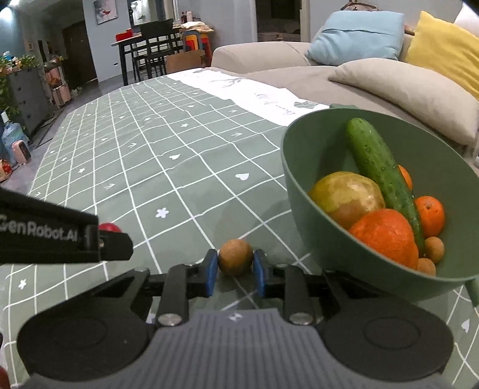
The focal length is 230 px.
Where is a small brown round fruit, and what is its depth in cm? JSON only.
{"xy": [235, 259], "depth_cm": 14.3}
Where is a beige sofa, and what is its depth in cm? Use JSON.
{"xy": [299, 75], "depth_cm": 60.4}
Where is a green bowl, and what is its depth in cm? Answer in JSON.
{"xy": [299, 191], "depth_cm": 11.0}
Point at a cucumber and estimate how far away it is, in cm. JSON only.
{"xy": [377, 168], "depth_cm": 16.1}
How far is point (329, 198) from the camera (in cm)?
14.4
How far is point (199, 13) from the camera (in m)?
2.235
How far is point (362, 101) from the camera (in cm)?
43.0
